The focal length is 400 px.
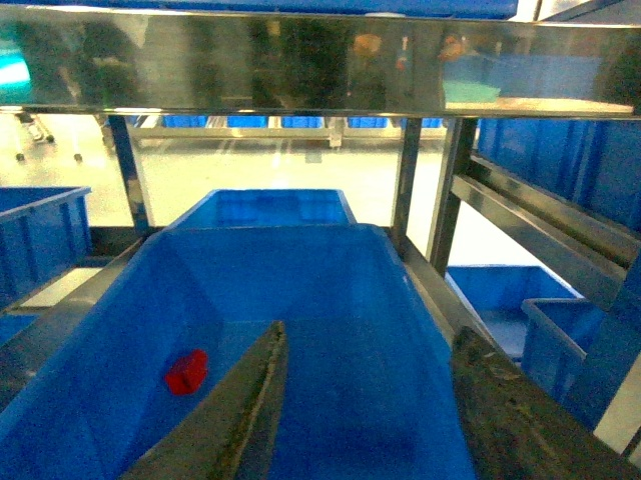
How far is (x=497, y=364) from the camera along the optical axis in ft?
0.27

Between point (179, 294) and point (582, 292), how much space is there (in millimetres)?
544

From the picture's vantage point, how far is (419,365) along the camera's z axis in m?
0.38

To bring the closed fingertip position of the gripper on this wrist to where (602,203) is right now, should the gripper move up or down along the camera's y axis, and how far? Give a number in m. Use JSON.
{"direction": "up", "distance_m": 0.086}

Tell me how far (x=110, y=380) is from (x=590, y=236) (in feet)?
1.95

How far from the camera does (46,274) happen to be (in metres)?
0.87

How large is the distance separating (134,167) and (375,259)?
663 millimetres

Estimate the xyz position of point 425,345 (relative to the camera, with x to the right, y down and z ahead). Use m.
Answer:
(0.087, 0.085, 0.355)

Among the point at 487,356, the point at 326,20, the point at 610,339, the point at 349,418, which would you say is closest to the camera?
the point at 487,356

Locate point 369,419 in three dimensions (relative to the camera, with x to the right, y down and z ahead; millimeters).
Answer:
(50, 199, 468)

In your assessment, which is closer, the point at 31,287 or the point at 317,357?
the point at 317,357

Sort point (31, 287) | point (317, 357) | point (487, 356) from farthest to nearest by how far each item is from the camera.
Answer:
1. point (31, 287)
2. point (317, 357)
3. point (487, 356)

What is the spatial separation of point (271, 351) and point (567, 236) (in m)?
0.58

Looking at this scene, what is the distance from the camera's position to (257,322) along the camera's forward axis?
2.121ft

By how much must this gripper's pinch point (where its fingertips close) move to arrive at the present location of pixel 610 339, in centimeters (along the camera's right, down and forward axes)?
(20.7, 4.6, 20.3)

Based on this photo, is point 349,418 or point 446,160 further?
point 446,160

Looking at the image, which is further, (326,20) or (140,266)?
(140,266)

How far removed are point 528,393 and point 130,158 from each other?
1.01m

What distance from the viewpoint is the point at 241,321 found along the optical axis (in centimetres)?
64.5

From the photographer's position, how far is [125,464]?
398 mm

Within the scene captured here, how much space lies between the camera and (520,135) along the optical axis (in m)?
0.83

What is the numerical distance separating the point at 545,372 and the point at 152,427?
0.63 m

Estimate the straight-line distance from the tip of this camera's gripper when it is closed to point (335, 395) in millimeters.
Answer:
433

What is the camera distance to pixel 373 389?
0.51 meters

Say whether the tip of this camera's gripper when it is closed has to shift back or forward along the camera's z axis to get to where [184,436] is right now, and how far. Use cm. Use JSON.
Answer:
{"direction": "back", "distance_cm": 3.6}

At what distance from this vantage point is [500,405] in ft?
0.25

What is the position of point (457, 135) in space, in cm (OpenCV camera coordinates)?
(28.8, -25.2, 88.4)
